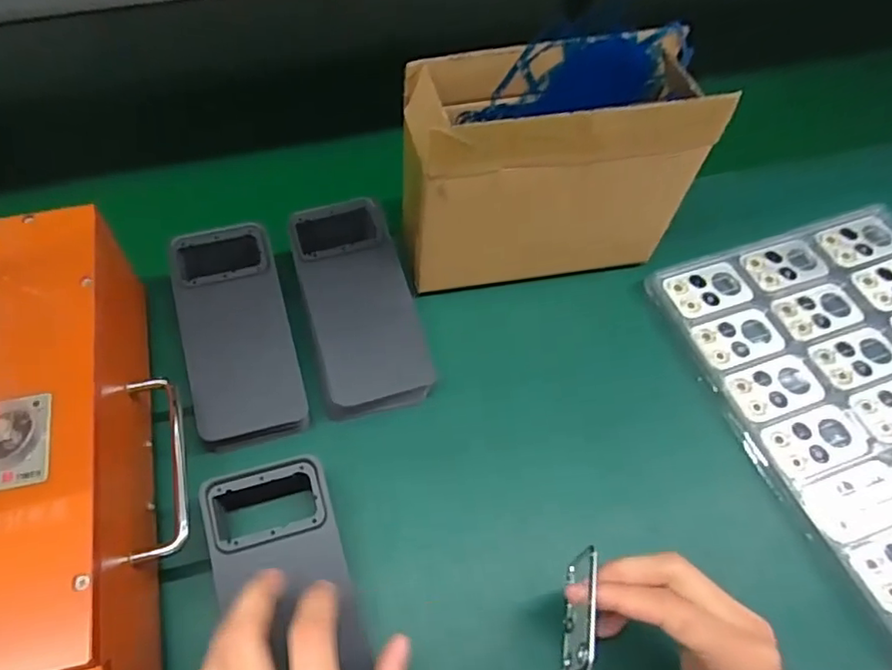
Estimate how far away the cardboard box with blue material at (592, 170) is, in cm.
41.1
